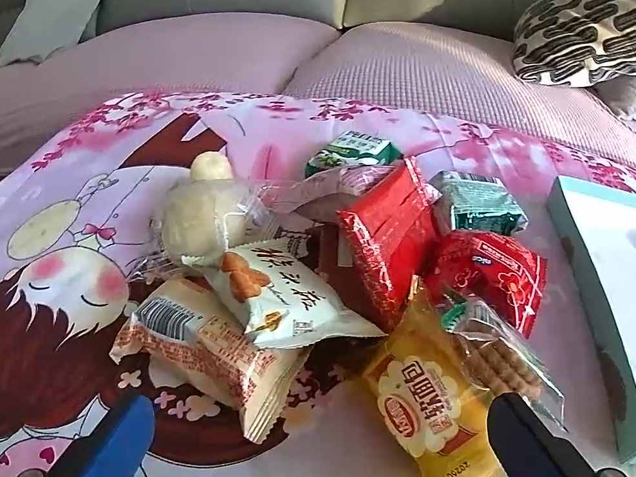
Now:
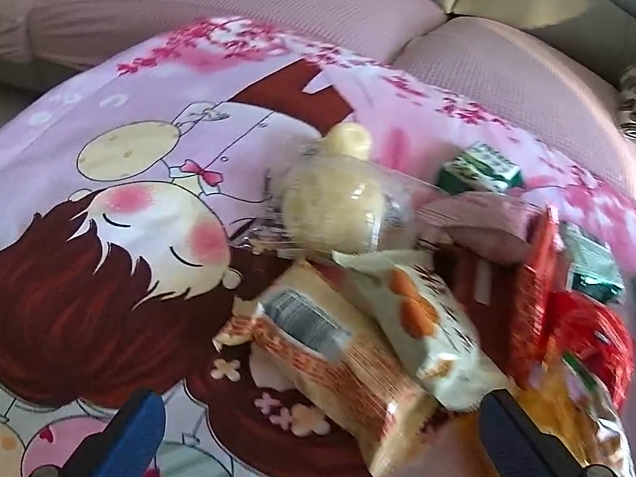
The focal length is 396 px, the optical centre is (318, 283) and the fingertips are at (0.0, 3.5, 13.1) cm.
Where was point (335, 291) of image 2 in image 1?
[197, 291]
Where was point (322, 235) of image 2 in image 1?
[188, 250]
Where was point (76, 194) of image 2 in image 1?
[8, 273]
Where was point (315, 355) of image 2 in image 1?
[179, 343]
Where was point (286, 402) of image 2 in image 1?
[181, 395]
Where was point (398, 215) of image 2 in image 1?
[249, 214]
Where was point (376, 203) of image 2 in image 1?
[223, 208]
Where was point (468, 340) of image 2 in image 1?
[311, 296]
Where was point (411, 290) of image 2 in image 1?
[238, 265]
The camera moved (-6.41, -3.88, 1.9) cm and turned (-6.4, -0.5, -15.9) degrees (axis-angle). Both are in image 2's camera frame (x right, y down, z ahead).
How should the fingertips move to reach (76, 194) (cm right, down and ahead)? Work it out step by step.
In image 1: (8, 273)
Lens distortion: too large to triangulate
Depth ~ 20.1 cm
Right of the camera ~ -14.5 cm
Down from the camera ~ -5.3 cm
Offset = (right, down, depth) - fingertips = (-14.5, -5.3, 20.1) - (0.0, 3.5, 13.1) = (-14.5, -8.8, 7.0) cm
If I closed now, would that point be between the fingertips? no
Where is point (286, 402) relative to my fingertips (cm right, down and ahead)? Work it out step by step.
In image 1: (181, 395)
Lens distortion: too large to triangulate
Depth ~ 17.4 cm
Right of the camera ~ -1.4 cm
Down from the camera ~ 5.4 cm
Offset = (right, down, depth) - fingertips = (-1.4, 5.4, 17.4) - (0.0, 3.5, 13.1) = (-1.4, 1.9, 4.3) cm
If I closed now, would that point be between the fingertips? no
